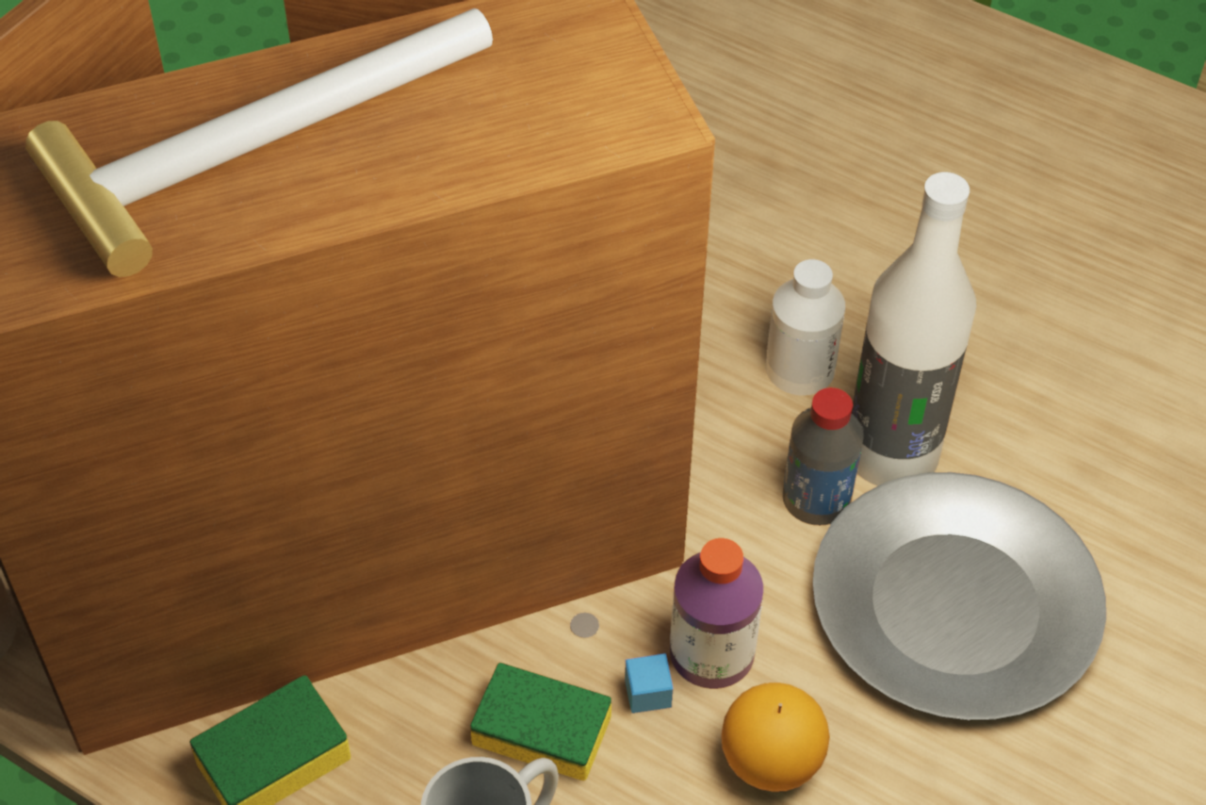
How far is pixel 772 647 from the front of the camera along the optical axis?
146.4 centimetres

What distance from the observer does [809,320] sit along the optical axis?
1545mm

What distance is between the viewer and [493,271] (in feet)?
3.830

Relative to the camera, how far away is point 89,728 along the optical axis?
54.34 inches

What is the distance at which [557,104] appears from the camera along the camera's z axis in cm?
117.4

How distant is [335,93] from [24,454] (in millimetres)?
277

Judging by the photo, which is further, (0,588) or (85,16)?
(0,588)

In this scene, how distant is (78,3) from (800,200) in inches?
28.18

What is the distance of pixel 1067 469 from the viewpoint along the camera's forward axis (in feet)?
5.143

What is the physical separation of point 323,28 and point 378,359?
29.5 centimetres

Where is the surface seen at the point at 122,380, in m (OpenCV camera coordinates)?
(-0.275, -0.013, 1.122)

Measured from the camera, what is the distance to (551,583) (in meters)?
1.457

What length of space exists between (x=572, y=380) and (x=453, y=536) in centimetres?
16.2

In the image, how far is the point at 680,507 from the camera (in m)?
1.443

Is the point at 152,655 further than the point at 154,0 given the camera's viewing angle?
No

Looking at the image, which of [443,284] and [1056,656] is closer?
[443,284]

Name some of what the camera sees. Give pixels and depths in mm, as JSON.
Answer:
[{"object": "bottle", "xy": [715, 616], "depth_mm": 1370}]

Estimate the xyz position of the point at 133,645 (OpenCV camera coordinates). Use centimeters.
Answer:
(-31.7, 16.4, 132.3)
